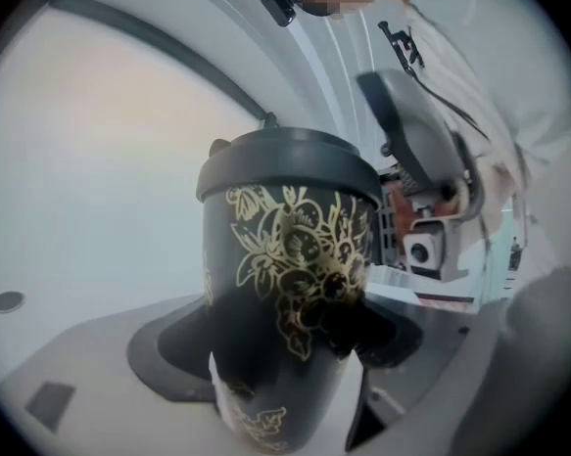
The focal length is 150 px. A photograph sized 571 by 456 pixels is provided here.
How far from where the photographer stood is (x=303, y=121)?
1033 mm

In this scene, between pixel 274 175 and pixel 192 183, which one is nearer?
pixel 274 175

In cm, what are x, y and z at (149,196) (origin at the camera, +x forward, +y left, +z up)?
(48.1, 57.9, 13.1)

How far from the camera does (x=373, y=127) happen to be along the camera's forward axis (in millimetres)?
1199

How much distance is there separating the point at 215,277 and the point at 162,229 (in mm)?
700

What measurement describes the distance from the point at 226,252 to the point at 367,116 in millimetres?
1667

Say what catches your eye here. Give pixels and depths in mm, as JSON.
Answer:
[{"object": "dark lid", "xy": [288, 165], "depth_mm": 60}, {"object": "travel cup", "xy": [283, 293], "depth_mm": 68}]

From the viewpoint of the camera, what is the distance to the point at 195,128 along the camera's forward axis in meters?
0.61

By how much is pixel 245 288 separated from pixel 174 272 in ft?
2.53

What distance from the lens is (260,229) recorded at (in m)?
0.07

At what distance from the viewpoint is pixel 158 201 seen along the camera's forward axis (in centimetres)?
51.7

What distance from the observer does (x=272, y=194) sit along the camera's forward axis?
0.06 metres

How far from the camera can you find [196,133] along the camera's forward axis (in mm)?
618

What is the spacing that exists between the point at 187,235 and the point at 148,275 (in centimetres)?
26.7

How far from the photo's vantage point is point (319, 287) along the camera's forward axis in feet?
0.23

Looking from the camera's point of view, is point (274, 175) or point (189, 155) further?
point (189, 155)

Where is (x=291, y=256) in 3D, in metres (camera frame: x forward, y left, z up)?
(0.067, -0.003, -0.013)

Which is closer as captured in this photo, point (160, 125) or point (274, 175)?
point (274, 175)
